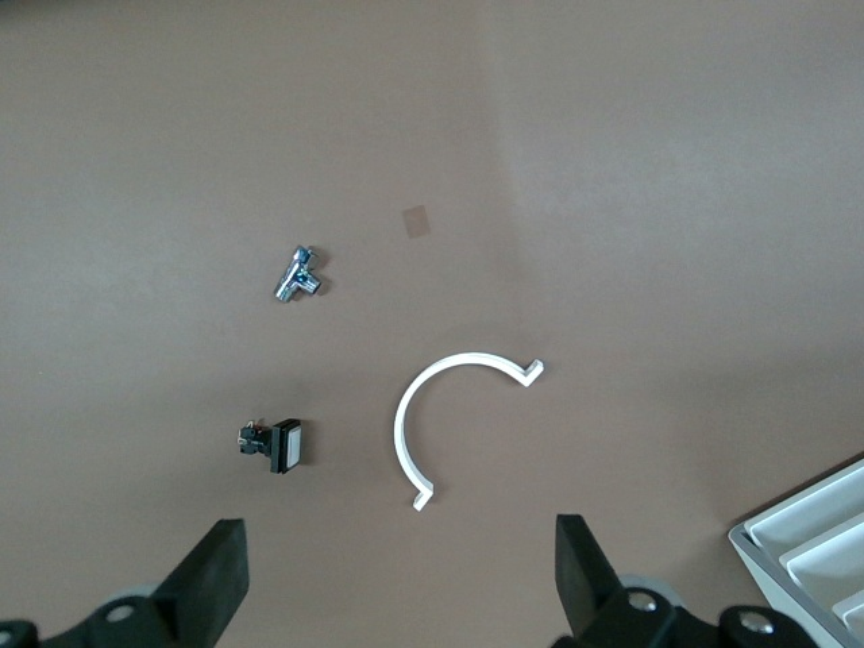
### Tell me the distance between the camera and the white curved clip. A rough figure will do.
That's 52 centimetres.

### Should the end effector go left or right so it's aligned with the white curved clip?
That's right.

